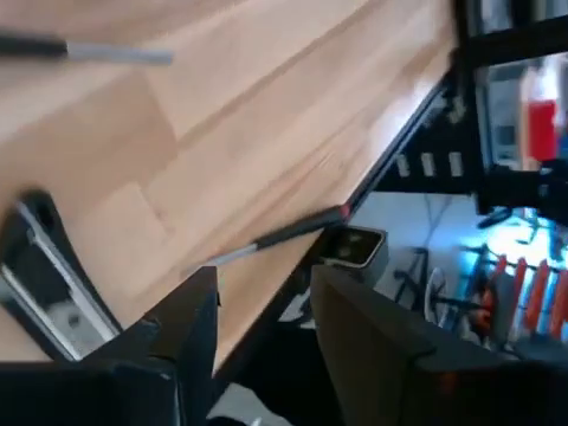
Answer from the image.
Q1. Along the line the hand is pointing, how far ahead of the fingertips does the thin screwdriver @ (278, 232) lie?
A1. 16.3cm

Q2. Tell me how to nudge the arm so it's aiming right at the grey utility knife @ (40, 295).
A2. 8.6cm left; 2.7cm down

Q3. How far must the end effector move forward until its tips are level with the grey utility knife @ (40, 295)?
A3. 3.7cm

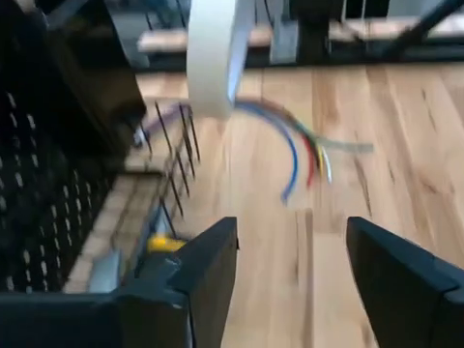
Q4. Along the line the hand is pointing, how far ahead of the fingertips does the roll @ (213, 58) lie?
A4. 5.6cm

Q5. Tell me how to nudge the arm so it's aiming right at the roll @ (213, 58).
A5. 3.6cm left; 5.8cm up

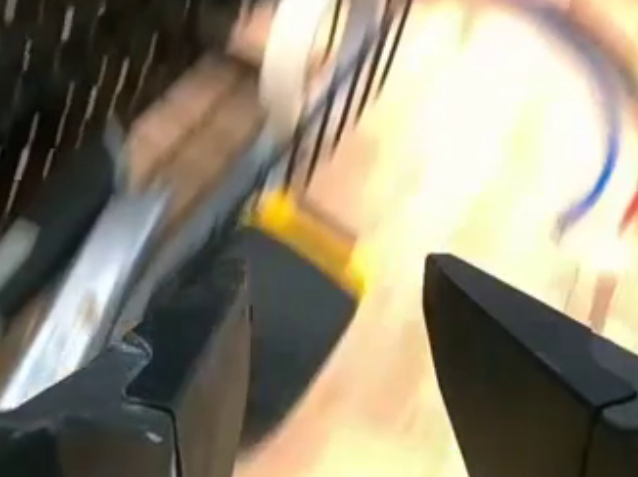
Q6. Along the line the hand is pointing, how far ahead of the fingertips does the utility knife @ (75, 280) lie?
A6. 14.3cm

